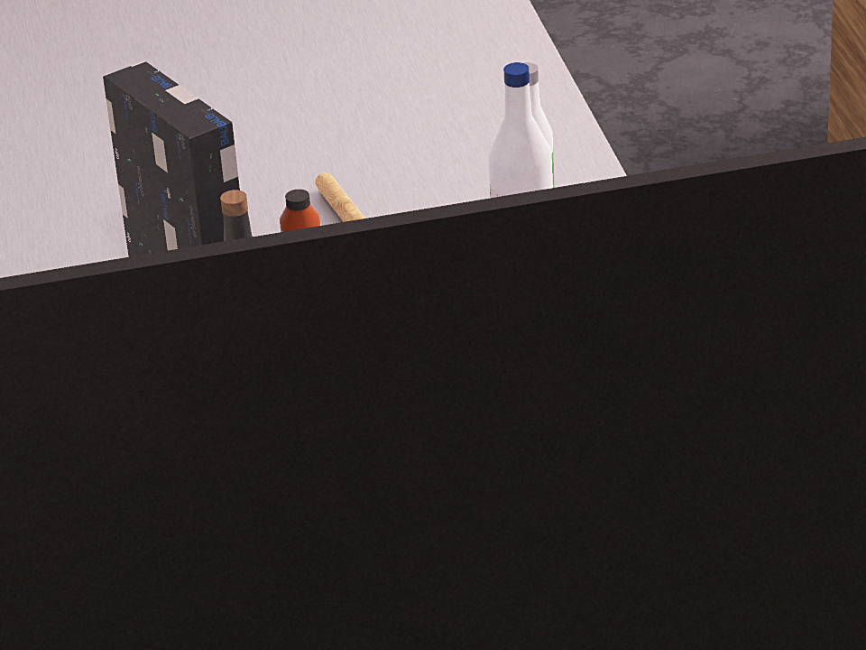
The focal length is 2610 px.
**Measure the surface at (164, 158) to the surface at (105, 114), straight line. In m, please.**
0.59 metres

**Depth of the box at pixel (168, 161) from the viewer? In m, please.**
3.05 metres

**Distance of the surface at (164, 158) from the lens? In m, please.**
3.06 metres

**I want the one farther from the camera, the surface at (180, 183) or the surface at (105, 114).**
the surface at (105, 114)

